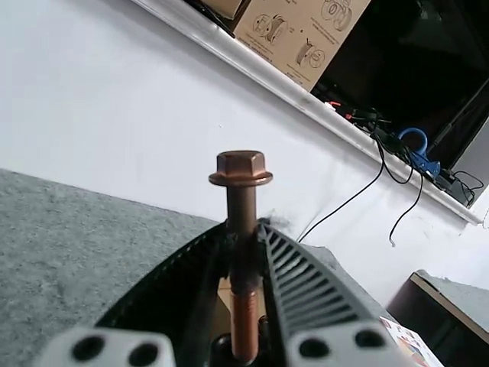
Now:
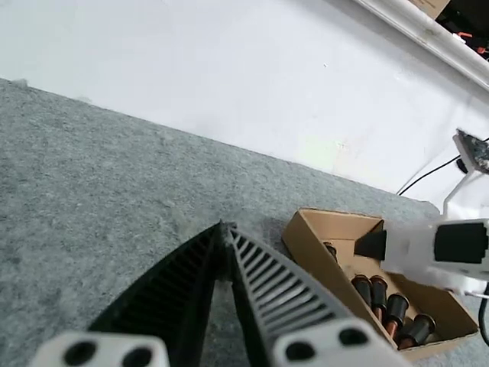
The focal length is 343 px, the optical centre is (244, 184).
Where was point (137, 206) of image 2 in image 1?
[15, 270]
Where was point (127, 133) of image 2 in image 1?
[10, 191]
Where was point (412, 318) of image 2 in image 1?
hidden
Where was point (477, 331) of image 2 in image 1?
hidden
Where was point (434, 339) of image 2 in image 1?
hidden
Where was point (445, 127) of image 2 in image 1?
[329, 179]
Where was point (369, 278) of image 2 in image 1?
hidden
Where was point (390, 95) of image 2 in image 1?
[279, 152]
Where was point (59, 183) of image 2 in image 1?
out of view
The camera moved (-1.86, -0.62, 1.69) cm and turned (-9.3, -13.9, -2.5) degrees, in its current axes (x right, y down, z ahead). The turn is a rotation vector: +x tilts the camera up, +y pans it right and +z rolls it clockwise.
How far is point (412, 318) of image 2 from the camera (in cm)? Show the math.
Match in image 1: hidden, so can't triangulate
Depth ≈ 36.1 cm
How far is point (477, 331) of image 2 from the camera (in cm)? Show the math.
Match in image 1: hidden, so can't triangulate
Depth ≈ 33.4 cm
